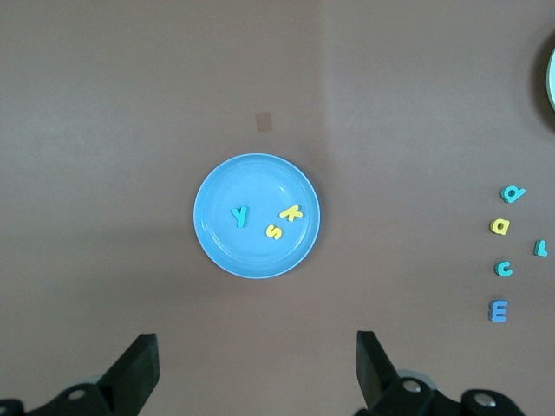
direct distance the surface at (16, 31)–the surface at (346, 302) - 67 centimetres
distance from camera to the surface at (342, 357) - 58 centimetres
the surface at (16, 31) camera depth - 51 centimetres
true distance the surface at (50, 42) to the surface at (238, 374) - 62 centimetres
straight-line distance the surface at (342, 357) to the surface at (369, 198) - 28 centimetres
sensor-to-surface at (190, 79) distance - 52 centimetres
the surface at (369, 198) camera range - 54 centimetres
